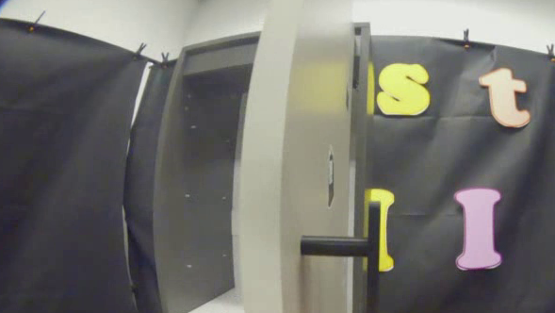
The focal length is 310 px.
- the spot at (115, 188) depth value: 108.5 cm
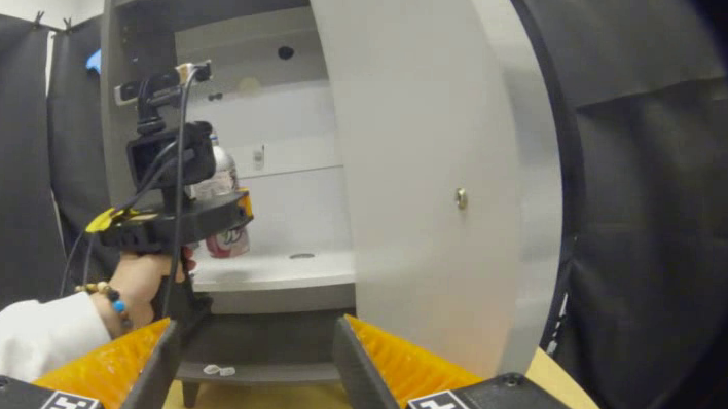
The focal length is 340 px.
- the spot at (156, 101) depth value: 25.1 cm
